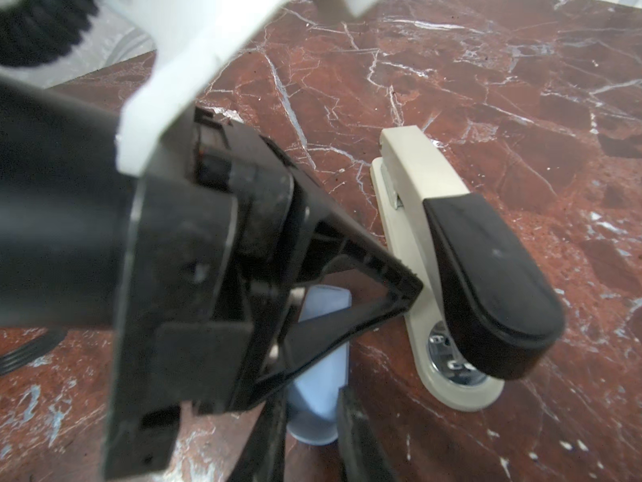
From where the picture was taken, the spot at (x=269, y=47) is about 0.345 metres away.
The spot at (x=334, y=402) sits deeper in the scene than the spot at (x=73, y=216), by 0.038 metres.
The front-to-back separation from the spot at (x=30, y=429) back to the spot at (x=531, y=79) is 0.146 metres.
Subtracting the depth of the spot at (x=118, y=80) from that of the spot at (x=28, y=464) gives -0.206 metres.
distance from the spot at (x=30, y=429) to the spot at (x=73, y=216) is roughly 0.144 metres
